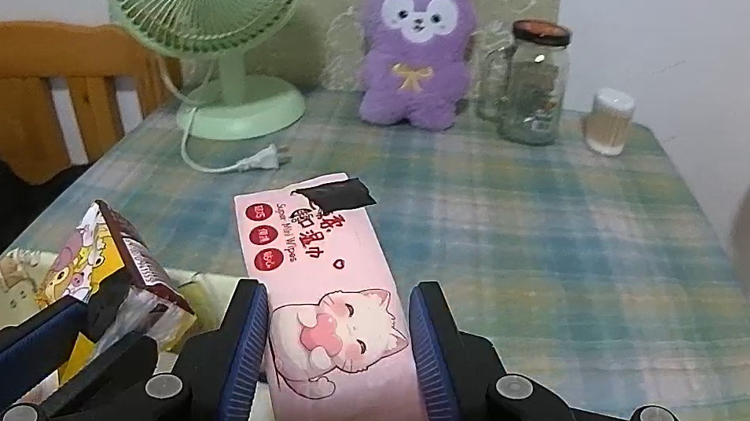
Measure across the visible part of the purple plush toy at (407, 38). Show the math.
Physical span ≈ 12.4 cm
Edge pixels: (366, 36), (467, 43)
Span in the image = √((467 − 366)² + (43 − 36)²) = 101 px
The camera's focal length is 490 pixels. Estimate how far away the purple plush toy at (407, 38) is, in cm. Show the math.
Distance from the camera = focal length × physical span ÷ span in the image = 490 × 12.4 ÷ 101 = 60.2 cm
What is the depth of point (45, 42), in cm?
72.2
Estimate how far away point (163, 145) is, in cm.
56.8
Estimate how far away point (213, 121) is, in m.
0.58
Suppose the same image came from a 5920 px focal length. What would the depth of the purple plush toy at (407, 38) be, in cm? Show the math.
Distance from the camera = focal length × physical span ÷ span in the image = 5920 × 12.4 ÷ 101 = 726.8 cm
